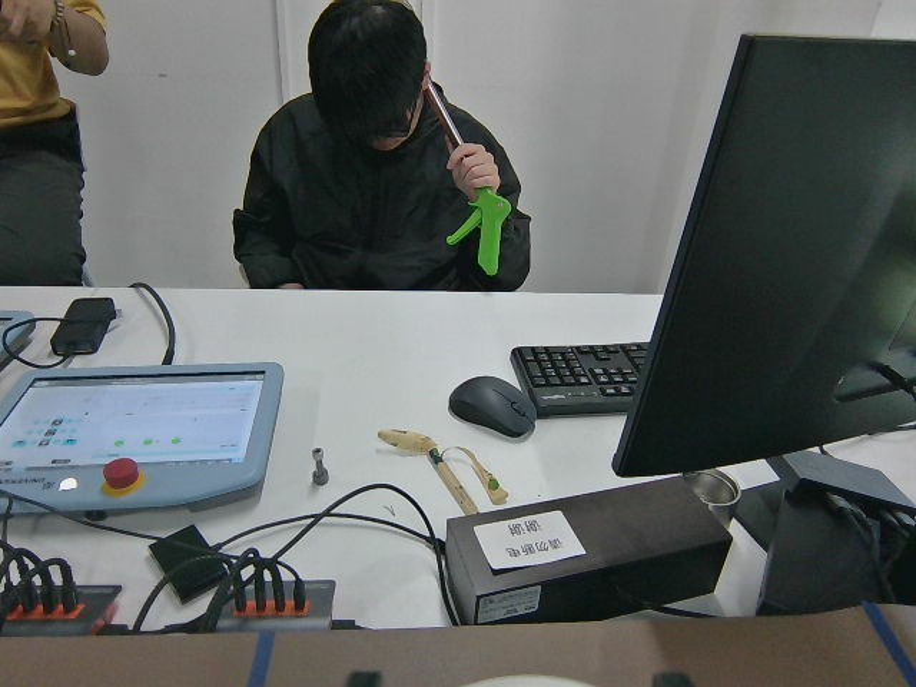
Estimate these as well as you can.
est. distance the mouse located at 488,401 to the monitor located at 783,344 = 37 cm
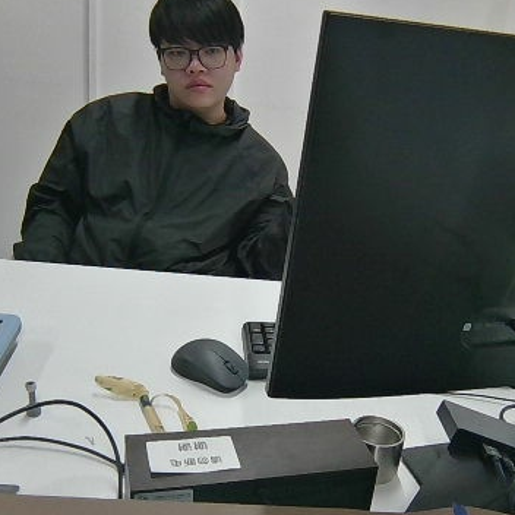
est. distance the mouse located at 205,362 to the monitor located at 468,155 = 45 cm
